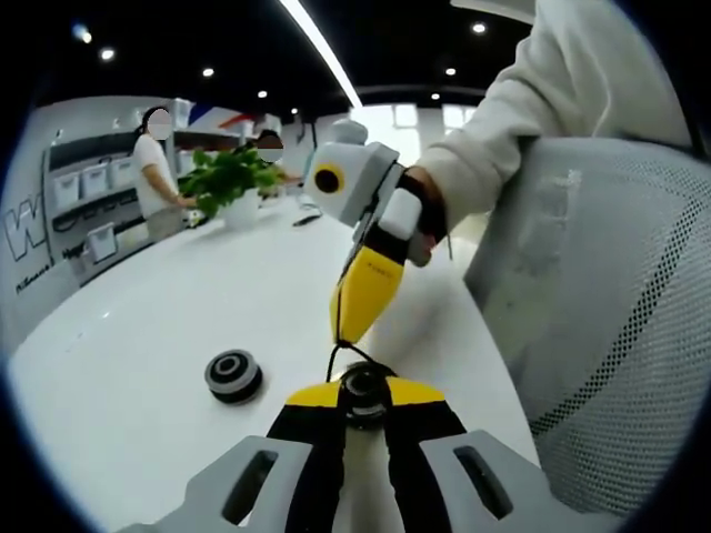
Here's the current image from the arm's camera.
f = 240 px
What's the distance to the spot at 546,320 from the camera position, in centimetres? Estimated at 15.4 cm.
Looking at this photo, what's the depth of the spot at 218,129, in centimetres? 220.9 cm.
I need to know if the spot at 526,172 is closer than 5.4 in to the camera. No
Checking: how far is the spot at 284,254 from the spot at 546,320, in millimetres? Around 396 mm.
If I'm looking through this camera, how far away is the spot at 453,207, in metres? Approximately 0.211 m.
